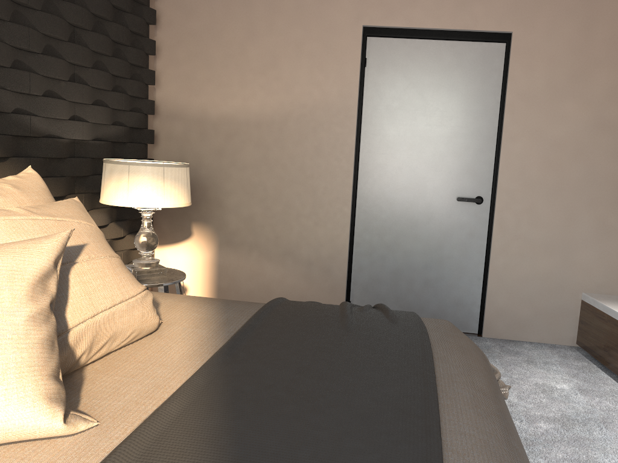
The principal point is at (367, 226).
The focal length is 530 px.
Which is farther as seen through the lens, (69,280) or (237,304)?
(237,304)

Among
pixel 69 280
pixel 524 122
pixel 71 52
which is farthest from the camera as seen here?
pixel 524 122

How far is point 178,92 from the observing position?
3.79 m

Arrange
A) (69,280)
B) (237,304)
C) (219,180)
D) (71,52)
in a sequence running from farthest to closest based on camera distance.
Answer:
(219,180) → (71,52) → (237,304) → (69,280)

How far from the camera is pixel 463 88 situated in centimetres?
363

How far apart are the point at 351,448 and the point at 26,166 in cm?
225

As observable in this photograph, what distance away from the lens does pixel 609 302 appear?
11.2ft

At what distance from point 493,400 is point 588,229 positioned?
7.92ft

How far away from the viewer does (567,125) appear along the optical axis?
353cm

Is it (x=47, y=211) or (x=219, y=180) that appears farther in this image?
(x=219, y=180)

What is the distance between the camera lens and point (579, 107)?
3511mm

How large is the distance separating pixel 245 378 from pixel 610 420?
6.79 feet

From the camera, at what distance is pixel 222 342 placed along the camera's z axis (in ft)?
5.32

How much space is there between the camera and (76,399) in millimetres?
1205

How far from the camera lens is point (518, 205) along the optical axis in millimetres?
3631

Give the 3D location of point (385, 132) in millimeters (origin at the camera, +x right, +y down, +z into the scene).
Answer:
(131, -659, 3721)

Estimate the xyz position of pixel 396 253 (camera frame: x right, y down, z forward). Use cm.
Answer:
(21, 20, 382)

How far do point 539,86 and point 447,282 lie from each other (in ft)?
4.83

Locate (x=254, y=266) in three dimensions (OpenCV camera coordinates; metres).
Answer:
(-0.82, 0.30, 3.89)

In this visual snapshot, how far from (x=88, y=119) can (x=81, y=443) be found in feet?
7.91

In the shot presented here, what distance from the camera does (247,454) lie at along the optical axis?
1.01 metres

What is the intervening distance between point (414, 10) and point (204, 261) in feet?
7.62

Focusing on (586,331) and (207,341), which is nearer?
(207,341)
